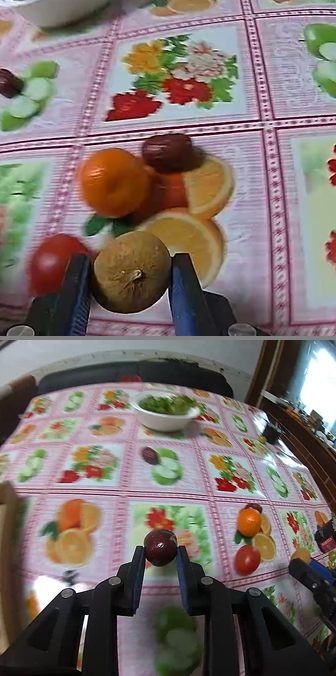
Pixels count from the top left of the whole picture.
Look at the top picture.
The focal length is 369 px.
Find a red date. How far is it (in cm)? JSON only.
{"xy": [166, 152], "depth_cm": 20.1}
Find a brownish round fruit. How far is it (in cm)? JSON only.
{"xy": [130, 278], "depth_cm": 11.1}
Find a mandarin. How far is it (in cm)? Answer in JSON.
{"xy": [114, 181], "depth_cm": 17.9}
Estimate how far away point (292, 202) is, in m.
0.172
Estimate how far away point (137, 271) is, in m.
0.112
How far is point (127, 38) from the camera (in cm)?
30.9
